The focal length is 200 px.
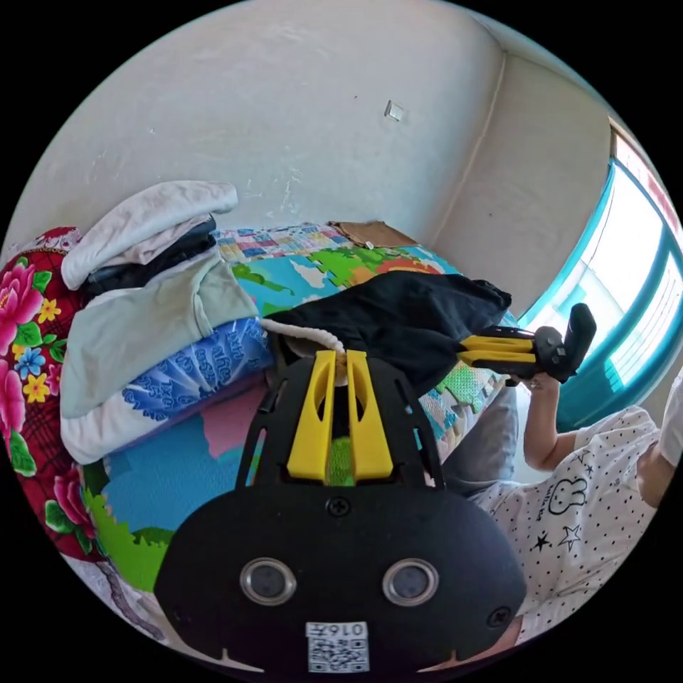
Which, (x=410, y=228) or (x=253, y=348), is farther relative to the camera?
(x=410, y=228)

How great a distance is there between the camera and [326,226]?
0.949 m

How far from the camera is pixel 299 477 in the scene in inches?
2.36

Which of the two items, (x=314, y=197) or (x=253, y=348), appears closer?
(x=253, y=348)

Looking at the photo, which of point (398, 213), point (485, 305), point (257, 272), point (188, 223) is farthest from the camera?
point (398, 213)

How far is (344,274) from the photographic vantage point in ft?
2.112

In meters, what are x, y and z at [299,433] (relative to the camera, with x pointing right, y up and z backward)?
(-0.017, -0.033, -0.072)

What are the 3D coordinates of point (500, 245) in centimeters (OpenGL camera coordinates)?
(137.8, 89.4, -128.9)

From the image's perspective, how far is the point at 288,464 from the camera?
0.062m

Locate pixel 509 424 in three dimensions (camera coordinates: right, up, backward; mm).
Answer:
(542, -250, -486)

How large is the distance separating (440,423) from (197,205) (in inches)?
28.14

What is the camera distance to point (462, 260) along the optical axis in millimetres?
1628

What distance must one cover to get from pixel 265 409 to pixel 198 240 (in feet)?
1.716

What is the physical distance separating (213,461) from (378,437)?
11.64 inches

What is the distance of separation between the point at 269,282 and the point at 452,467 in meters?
0.828

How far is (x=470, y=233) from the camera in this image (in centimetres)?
145.0

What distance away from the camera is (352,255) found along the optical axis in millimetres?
762

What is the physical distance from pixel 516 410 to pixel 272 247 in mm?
1078

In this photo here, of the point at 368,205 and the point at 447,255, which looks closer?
the point at 368,205

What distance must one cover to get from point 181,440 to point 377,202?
1.412m

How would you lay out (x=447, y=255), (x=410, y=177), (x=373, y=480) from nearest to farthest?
(x=373, y=480) → (x=410, y=177) → (x=447, y=255)

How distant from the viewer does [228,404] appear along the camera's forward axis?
11.69 inches

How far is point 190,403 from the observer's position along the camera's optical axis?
21.2 cm
